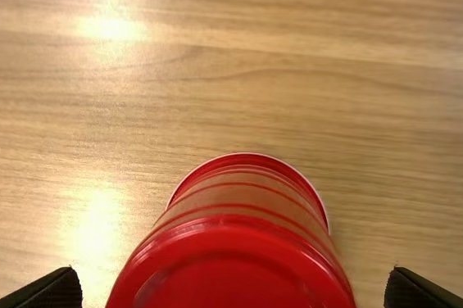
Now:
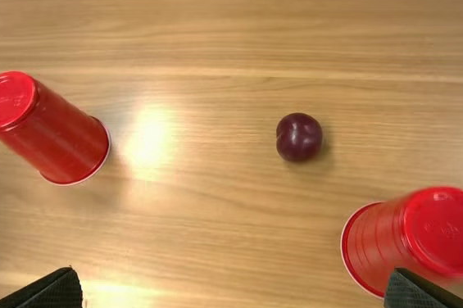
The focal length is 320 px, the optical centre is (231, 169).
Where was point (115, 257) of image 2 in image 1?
out of view
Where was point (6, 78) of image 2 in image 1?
out of view
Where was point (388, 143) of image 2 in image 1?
[419, 219]
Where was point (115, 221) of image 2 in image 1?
out of view
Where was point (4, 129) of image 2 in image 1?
out of view
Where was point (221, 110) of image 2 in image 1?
[96, 124]
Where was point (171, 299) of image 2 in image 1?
out of view
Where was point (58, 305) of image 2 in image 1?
on the gripper
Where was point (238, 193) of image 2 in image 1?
hidden
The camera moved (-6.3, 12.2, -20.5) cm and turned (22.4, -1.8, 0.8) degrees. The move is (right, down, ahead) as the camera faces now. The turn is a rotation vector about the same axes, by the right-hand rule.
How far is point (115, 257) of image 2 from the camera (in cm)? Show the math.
Same point in image 1: out of view, so can't triangulate
Estimated depth ≈ 34.3 cm
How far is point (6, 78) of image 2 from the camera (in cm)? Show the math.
Same point in image 1: out of view, so can't triangulate
Estimated depth ≈ 30.0 cm
